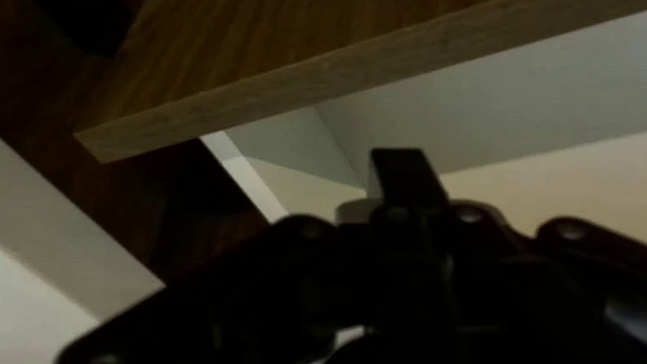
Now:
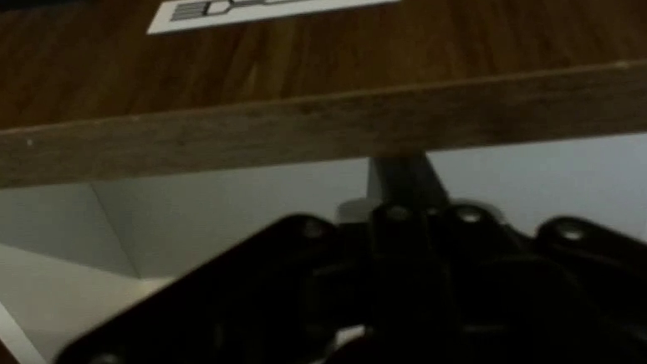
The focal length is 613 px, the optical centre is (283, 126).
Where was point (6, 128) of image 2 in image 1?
[307, 58]
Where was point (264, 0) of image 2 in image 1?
out of view
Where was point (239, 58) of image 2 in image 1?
out of view
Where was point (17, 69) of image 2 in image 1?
[291, 17]
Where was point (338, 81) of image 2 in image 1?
out of view
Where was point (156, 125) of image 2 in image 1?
[425, 31]
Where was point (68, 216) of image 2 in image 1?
[311, 141]
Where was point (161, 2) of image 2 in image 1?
out of view
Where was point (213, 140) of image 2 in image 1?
[472, 34]
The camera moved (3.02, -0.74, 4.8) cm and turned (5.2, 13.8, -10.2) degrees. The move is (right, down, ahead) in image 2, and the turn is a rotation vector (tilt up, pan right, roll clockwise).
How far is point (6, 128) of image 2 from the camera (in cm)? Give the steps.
Same point in image 1: (307, 58)
Lens distortion: small
With the camera's turn undone = (307, 58) rotated by (-5.2, -13.8, 10.2) degrees = (166, 105)
Disparity in x = 166 − 6 = 160 px
Pixels from centre = 166 − 283 = -117 px
Depth = (focal length × move right − pixels from centre × move ahead) / disparity = (613 × 3.02 − (-117) × 4.8) / 160 = (1851.26 − (-561.6)) / 160 = 2412.86 / 160 = 15.1 cm
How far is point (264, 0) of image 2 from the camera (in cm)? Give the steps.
Same point in image 1: out of view, so can't triangulate
Estimated depth ≈ 17.8 cm
